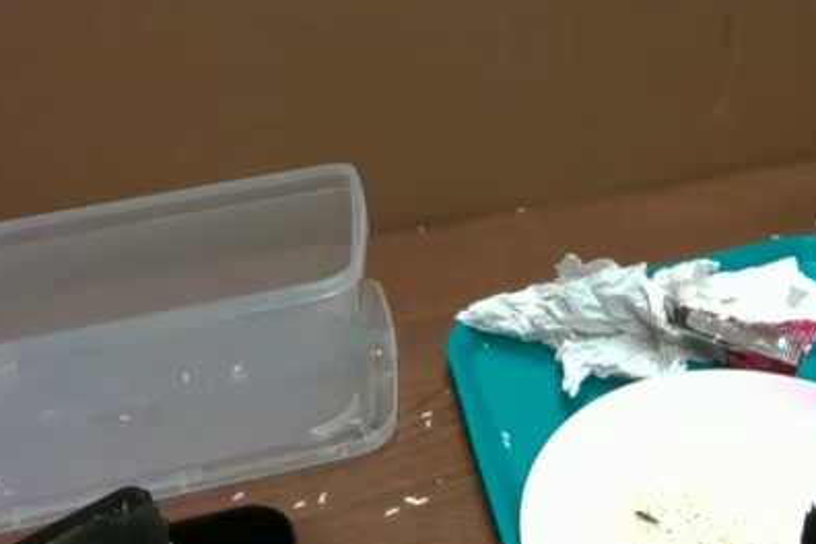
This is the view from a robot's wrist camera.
Input: which way does the white plate @ (767, 431) move in the image to get to the red wrapper, up or down?
Output: Up
Input: To come in line with the gripper, should the white plate @ (767, 431) be moved right or left in this photo?
Output: Left
Input: Can you tell if your hand is to the right of the red wrapper? Yes or no?
Output: No
